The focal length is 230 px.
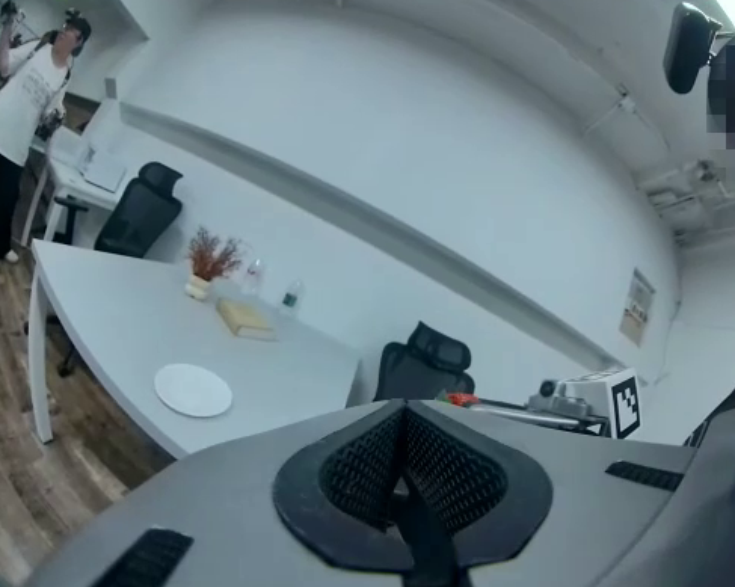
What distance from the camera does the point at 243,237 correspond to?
1273 millimetres

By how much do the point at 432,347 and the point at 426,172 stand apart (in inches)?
36.28

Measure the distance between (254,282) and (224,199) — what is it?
58.0 cm

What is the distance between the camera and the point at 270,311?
1155mm

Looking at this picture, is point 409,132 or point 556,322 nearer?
point 409,132

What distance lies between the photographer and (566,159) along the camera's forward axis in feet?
3.56

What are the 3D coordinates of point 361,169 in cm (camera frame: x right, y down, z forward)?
(-4.3, -65.2, 111.7)

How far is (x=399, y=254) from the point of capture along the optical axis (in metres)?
1.25

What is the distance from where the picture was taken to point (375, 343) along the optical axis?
125.5cm

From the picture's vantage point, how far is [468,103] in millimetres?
1104

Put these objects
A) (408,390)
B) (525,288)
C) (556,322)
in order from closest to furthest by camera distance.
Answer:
(408,390) < (525,288) < (556,322)

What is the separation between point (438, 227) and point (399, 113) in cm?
73.5

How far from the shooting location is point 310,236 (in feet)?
4.15

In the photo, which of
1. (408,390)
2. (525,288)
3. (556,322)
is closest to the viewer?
(408,390)

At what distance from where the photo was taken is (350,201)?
1.20 meters

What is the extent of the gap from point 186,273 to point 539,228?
1.90 meters

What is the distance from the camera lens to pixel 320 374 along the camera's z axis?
76.3cm

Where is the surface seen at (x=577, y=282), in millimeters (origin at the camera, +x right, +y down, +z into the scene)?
(1310, -64, 1084)

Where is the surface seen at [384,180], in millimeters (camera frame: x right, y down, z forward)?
(77, -592, 1114)

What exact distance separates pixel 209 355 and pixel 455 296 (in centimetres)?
116.7

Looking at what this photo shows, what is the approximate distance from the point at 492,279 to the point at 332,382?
95.2 cm

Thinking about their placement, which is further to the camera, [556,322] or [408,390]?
[556,322]

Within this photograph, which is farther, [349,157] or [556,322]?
[556,322]
